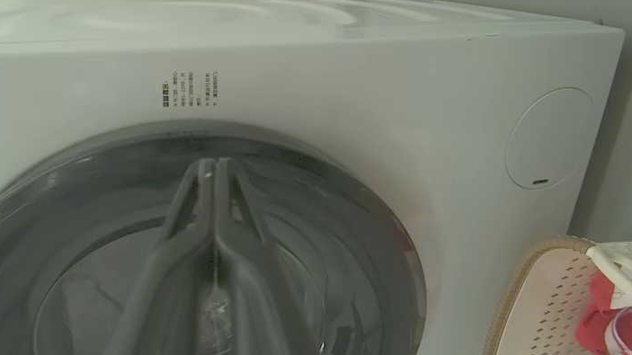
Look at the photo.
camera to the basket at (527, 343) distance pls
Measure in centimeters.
52.2 cm.
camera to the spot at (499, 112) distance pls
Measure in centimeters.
47.7 cm.
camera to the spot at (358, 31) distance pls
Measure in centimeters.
44.4 cm.
